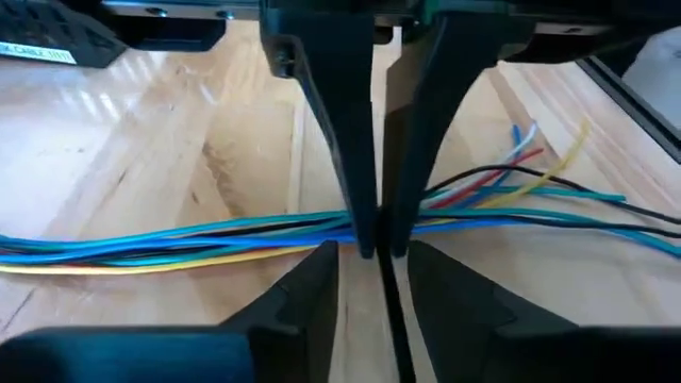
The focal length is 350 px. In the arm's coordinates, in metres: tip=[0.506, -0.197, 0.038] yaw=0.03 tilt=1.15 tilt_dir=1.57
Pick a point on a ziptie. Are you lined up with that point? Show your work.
Ziptie: at (393, 310)
Going straight down, the gripper lands at: (366, 299)
Error right in the image ≈ 0.009 m
Error up in the image ≈ -0.004 m
Image right, in the arm's axes = (cos(yaw), sin(yaw)) = (cos(0.03), sin(0.03)) = (1.000, 0.030)
Image up, in the arm's axes = (-sin(yaw), cos(yaw)) = (-0.030, 1.000)
Move = error right × image right + error up × image up = 0.009 × (1.000, 0.030) + (-0.004) × (-0.030, 1.000) = (0.009, -0.004) m
Goal = tip + move = (0.506, -0.197) + (0.009, -0.004) = (0.515, -0.201) m
Distance to move = √(0.009² + (-0.004)²) = 0.010 m
Lined up (within 0.02 m)? 0.010 < 0.02, so yes
